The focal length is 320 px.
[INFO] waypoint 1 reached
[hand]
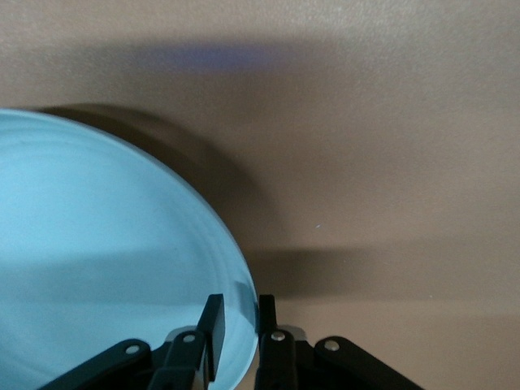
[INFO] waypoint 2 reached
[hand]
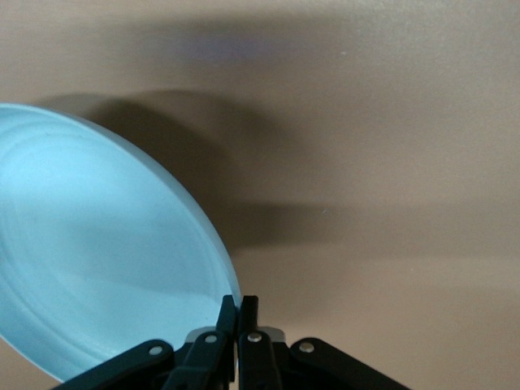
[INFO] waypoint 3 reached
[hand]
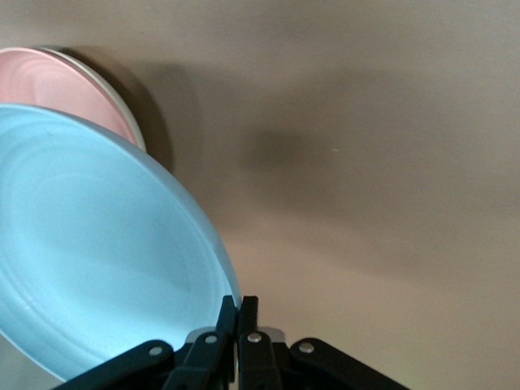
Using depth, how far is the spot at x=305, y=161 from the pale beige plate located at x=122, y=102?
Around 0.198 metres, point to point.

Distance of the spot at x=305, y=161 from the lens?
Depth: 0.303 metres.

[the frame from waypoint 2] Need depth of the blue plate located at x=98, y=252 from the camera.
It's about 0.182 metres away.

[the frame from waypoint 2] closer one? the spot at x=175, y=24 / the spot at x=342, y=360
The spot at x=342, y=360 is closer.

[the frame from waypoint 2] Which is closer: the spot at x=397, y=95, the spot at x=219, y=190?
The closer one is the spot at x=397, y=95.

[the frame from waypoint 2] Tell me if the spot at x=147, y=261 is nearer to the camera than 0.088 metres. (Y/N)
N

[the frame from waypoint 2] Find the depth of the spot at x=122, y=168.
I'd estimate 0.149 metres.

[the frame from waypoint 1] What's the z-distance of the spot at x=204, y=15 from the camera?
The spot at x=204, y=15 sits about 0.123 metres away.

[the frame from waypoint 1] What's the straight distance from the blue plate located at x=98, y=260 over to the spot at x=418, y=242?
That's roughly 0.176 metres.

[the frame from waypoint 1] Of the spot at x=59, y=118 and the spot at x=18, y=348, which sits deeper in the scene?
That would be the spot at x=18, y=348.

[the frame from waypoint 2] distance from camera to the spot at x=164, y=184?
The depth is 0.134 metres.

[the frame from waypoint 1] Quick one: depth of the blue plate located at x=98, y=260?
0.181 metres, roughly.

